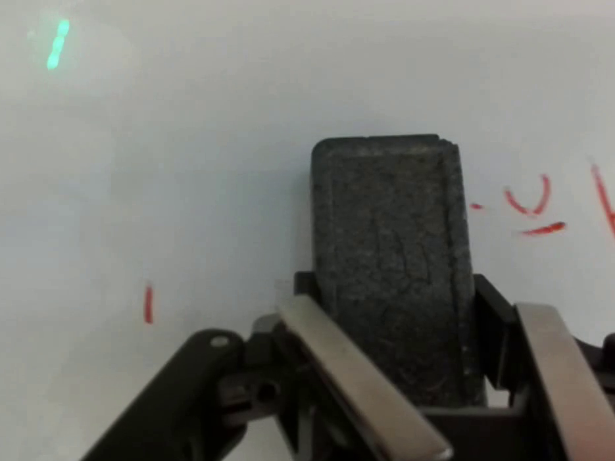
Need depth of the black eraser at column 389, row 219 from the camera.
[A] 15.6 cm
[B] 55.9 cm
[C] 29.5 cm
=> A
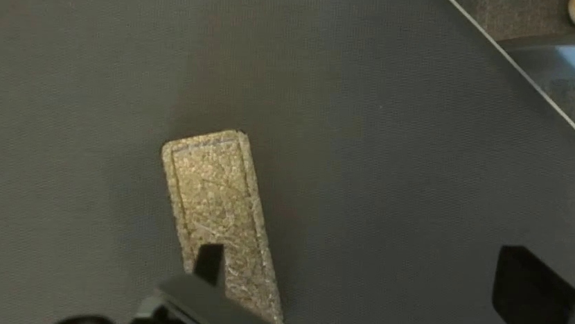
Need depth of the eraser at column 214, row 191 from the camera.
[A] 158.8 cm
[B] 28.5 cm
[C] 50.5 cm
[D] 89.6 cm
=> B
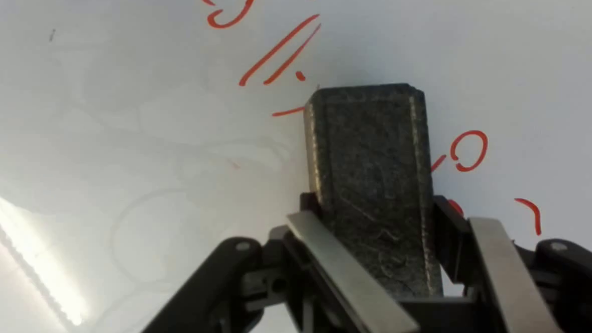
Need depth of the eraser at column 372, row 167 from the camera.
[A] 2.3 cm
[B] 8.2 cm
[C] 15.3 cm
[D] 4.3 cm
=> C
